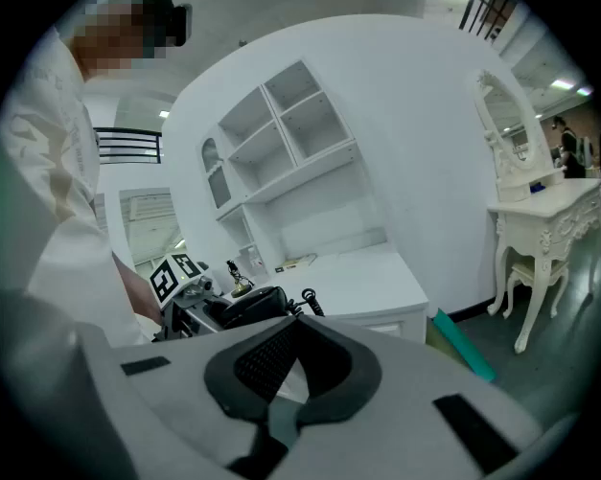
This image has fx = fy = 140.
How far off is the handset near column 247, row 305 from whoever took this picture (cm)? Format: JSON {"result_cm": 20.3}
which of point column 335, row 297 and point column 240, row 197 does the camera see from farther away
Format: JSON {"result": "point column 240, row 197"}
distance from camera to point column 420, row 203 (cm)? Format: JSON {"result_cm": 63.7}
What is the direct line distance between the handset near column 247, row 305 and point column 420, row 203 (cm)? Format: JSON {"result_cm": 89.3}
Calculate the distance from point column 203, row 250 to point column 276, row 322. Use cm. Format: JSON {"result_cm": 185.8}
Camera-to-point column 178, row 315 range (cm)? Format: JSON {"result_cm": 17.6}
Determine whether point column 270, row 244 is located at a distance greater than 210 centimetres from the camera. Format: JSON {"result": false}
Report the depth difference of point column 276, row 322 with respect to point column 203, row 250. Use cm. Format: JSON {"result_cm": -146.0}
